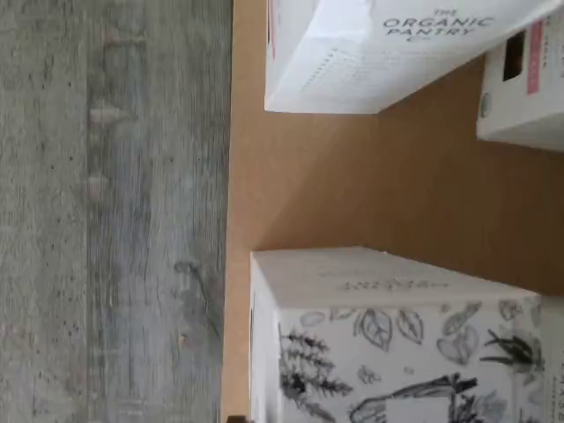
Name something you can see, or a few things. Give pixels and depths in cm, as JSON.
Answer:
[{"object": "reddish strip", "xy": [534, 58], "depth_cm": 25.4}, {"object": "tan deck", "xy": [396, 184], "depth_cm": 31.1}]

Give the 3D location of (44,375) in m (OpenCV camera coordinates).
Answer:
(-0.164, 0.103, 0.357)

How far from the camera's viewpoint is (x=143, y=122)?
1.186 feet

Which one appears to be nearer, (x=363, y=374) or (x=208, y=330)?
(x=363, y=374)

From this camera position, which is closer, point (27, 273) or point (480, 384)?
point (480, 384)

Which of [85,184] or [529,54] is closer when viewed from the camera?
[529,54]

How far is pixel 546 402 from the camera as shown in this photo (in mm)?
243

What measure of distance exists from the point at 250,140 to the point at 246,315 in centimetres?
10.0

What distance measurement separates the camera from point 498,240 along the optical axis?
1.038 ft

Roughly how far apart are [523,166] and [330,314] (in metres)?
0.237

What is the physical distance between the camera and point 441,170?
312 millimetres

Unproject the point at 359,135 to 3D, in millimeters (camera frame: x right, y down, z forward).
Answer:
(40, -50, 308)

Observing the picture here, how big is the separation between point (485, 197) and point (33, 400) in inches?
12.53

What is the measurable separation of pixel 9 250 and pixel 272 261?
212mm

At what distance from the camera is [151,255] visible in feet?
1.197

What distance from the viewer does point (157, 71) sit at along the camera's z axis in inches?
14.25

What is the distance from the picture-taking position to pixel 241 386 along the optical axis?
303mm

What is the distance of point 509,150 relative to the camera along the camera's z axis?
31.4cm
